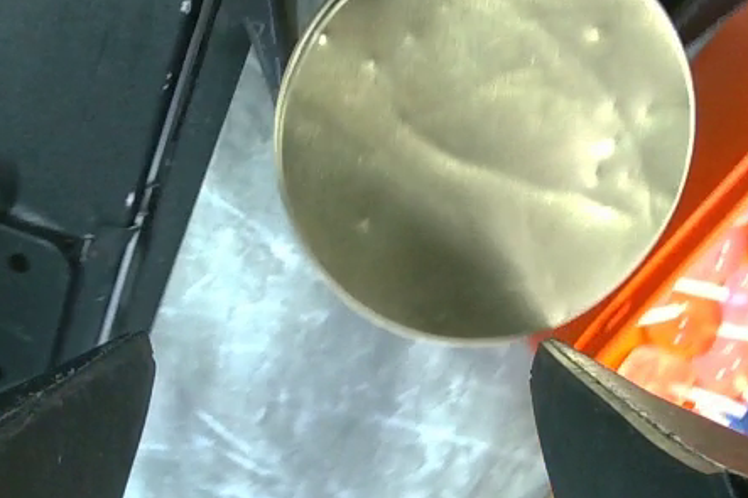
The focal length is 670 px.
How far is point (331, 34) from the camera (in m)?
0.119
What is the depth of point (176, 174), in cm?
19.7
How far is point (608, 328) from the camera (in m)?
0.156
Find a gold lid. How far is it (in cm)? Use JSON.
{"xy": [485, 108], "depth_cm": 12.6}
